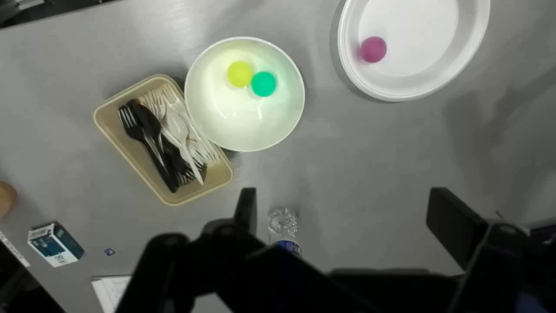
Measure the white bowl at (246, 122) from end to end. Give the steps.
Actual size ≈ 17.5 cm
Endpoints: (203, 52), (287, 136)
Apparent size = √((287 − 203)² + (136 − 52)²) = 119 px
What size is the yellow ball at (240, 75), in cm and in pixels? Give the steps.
Actual size ≈ 3.9 cm
Endpoints: (240, 61), (240, 87)
Apparent size = 87 − 61 = 26 px
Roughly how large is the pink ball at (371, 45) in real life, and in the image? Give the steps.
Actual size ≈ 3.9 cm
Endpoints: (368, 37), (378, 61)
Apparent size = √((378 − 368)² + (61 − 37)²) = 26 px
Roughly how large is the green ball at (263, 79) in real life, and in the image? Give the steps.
Actual size ≈ 3.8 cm
Endpoints: (263, 71), (263, 96)
Apparent size = 96 − 71 = 25 px
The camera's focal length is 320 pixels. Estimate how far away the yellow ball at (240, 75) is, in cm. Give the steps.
Depth = focal length × actual size ÷ apparent size = 320 × 3.9 ÷ 26 = 48.0 cm
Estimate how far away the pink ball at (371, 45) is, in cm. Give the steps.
Depth = focal length × actual size ÷ apparent size = 320 × 3.9 ÷ 26 = 48.0 cm
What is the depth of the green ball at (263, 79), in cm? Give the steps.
Depth = focal length × actual size ÷ apparent size = 320 × 3.8 ÷ 25 = 48.6 cm
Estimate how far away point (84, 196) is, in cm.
63.4
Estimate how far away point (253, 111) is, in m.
0.541
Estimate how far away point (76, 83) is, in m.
0.520
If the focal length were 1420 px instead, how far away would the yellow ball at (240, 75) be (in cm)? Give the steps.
Depth = focal length × actual size ÷ apparent size = 1420 × 3.9 ÷ 26 = 213.0 cm
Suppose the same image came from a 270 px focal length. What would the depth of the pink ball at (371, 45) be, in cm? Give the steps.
Depth = focal length × actual size ÷ apparent size = 270 × 3.9 ÷ 26 = 40.5 cm
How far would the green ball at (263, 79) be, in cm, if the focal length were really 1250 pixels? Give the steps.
Depth = focal length × actual size ÷ apparent size = 1250 × 3.8 ÷ 25 = 190.0 cm
